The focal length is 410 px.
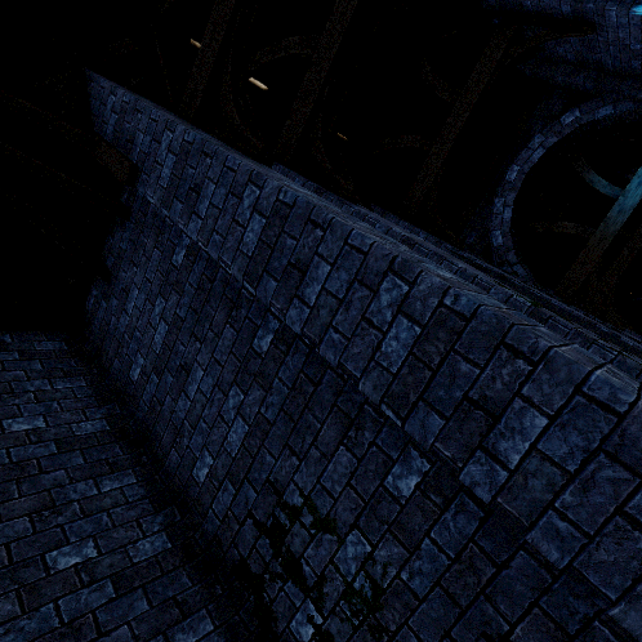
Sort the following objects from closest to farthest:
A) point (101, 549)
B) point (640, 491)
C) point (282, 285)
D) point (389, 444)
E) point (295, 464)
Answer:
1. point (640, 491)
2. point (389, 444)
3. point (282, 285)
4. point (295, 464)
5. point (101, 549)

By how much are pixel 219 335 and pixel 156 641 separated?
236 cm

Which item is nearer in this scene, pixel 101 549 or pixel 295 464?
pixel 295 464

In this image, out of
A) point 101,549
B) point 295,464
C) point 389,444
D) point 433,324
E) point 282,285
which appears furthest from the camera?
point 101,549

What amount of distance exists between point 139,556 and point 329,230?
3.21 m

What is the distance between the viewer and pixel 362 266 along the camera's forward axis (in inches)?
99.8

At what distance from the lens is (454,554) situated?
245 centimetres

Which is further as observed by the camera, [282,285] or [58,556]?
[58,556]

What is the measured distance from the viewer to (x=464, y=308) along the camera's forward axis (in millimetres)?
2142

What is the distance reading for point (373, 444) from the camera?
2804 millimetres

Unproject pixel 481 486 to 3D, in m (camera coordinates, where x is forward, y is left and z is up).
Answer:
(2.08, -0.79, -0.81)

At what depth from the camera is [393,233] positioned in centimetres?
454

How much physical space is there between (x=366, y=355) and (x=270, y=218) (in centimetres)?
130

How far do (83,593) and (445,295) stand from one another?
3.45 metres

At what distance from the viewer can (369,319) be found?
2.50 metres

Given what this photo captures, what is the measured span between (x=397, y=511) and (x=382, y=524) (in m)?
0.16

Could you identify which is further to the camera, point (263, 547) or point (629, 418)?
point (263, 547)

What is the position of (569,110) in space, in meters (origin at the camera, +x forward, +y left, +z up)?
(9.51, -5.83, 4.98)

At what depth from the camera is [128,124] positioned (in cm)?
449

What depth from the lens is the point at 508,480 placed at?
2.00 metres

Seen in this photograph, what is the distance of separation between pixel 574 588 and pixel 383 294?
175 centimetres

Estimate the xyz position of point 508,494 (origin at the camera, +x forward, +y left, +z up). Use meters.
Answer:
(2.00, -0.89, -0.82)

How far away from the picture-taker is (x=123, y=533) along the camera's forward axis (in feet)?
12.3
